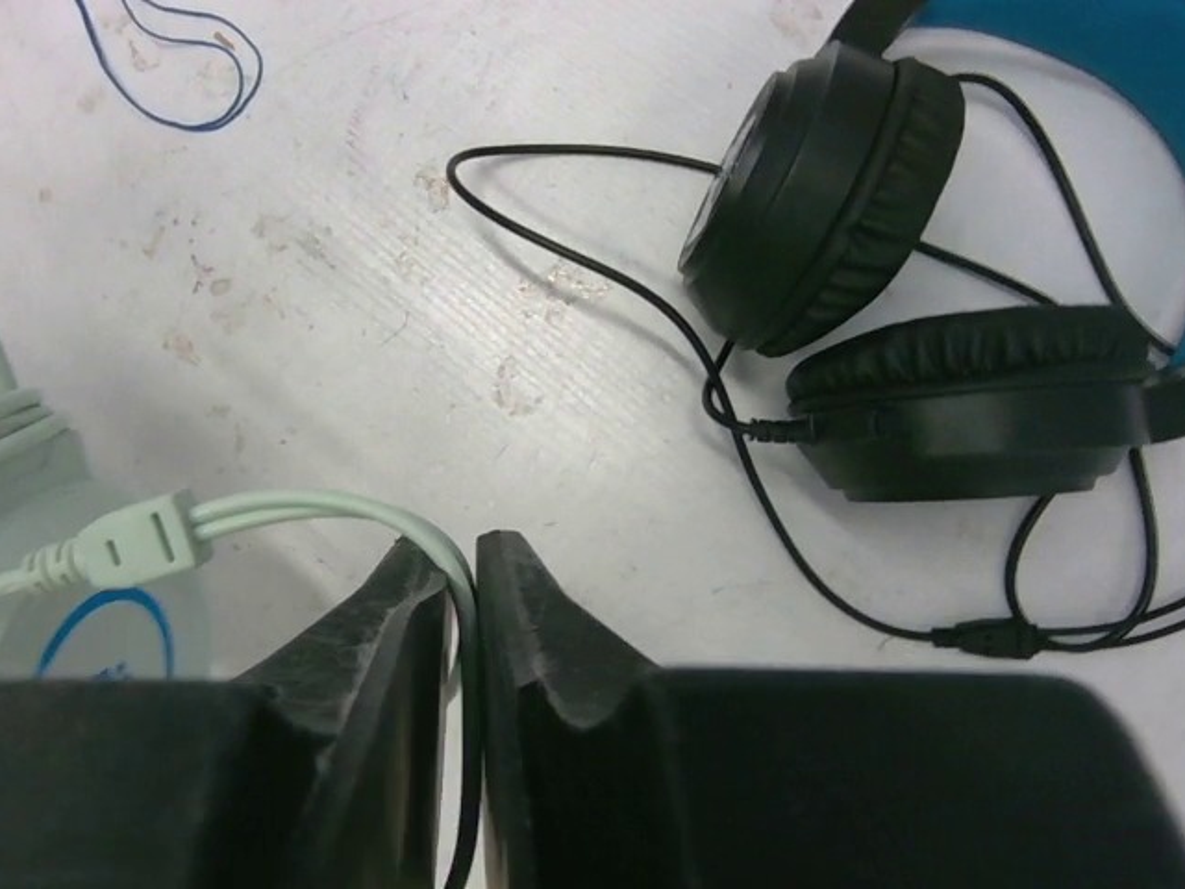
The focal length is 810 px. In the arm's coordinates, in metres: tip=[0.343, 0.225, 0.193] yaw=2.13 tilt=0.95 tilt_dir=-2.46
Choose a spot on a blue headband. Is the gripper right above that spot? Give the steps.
Blue headband: pixel (1174, 56)
Spot straight below the gripper: (542, 516)
Offset right in the picture ≈ 0.221 m
Offset up in the picture ≈ 0.159 m
Picture right, in the arm's axes = (cos(yaw), sin(yaw)) = (cos(2.13), sin(2.13)) = (-0.531, 0.848)
Picture up, in the arm's axes = (-sin(yaw), cos(yaw)) = (-0.848, -0.531)
Move = offset right × picture right + offset up × picture up = 0.221 × (-0.531, 0.848) + 0.159 × (-0.848, -0.531) = (-0.252, 0.103) m
Goal = tip + move = (0.343, 0.225) + (-0.252, 0.103) = (0.091, 0.328) m
Length of the move = √((-0.252)² + 0.103²) = 0.272 m
Lined up (within 0.02 m)? 0.272 ≥ 0.02, so no
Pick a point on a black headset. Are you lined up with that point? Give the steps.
Black headset: pixel (995, 402)
Spot straight below the gripper: (542, 516)
Offset right in the picture ≈ 0.132 m
Offset up in the picture ≈ 0.033 m
Picture right, in the arm's axes = (cos(yaw), sin(yaw)) = (cos(2.13), sin(2.13)) = (-0.531, 0.848)
Picture up, in the arm's axes = (-sin(yaw), cos(yaw)) = (-0.848, -0.531)
Move = offset right × picture right + offset up × picture up = 0.132 × (-0.531, 0.848) + 0.033 × (-0.848, -0.531) = (-0.098, 0.094) m
Goal = tip + move = (0.343, 0.225) + (-0.098, 0.094) = (0.245, 0.319) m
Length of the move = √((-0.098)² + 0.094²) = 0.136 m
Lined up (within 0.02 m)? 0.136 ≥ 0.02, so no
